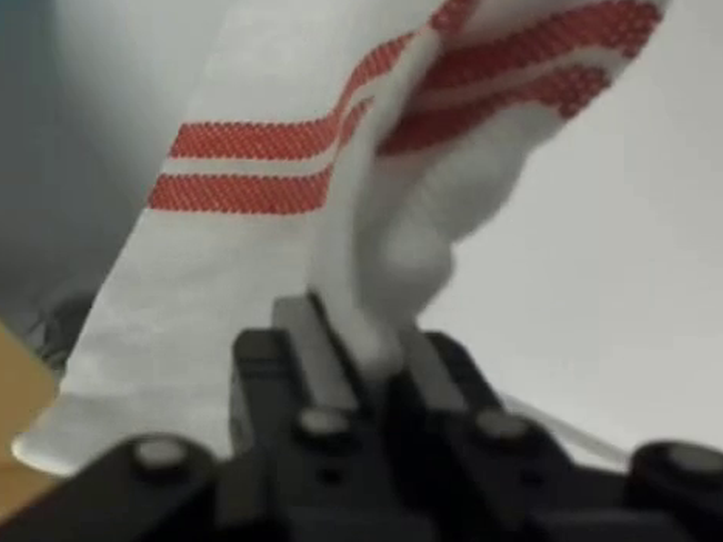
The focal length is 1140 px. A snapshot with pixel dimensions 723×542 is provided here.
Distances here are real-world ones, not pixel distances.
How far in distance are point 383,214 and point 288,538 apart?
70 mm

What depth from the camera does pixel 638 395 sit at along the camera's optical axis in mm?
512

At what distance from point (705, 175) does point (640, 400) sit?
0.114 metres

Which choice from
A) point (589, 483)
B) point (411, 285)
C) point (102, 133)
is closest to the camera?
point (589, 483)

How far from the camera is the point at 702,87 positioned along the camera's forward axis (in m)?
0.420

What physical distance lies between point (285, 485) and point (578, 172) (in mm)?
349

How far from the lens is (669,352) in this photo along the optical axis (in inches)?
19.46

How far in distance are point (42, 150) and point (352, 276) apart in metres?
0.383

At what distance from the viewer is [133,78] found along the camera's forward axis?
18.59 inches

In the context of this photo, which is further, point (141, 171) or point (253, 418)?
point (141, 171)

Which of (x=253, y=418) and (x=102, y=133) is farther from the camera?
(x=102, y=133)

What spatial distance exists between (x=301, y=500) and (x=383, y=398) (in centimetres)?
3.9

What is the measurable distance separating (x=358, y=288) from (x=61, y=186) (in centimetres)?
38.9

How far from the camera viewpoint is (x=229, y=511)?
122mm

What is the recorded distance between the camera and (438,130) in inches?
6.73

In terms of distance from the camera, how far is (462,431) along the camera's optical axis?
0.135m

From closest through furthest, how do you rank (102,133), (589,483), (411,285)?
(589,483), (411,285), (102,133)

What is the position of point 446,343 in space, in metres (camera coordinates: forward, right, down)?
(0.160, 0.011, 0.010)

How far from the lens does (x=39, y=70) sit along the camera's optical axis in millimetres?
482

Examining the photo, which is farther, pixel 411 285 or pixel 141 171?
pixel 141 171

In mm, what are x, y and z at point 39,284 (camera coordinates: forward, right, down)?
(568, -165, 7)

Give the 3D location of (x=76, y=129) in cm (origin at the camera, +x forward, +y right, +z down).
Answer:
(49.7, -12.7, -6.4)

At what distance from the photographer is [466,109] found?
17.2cm
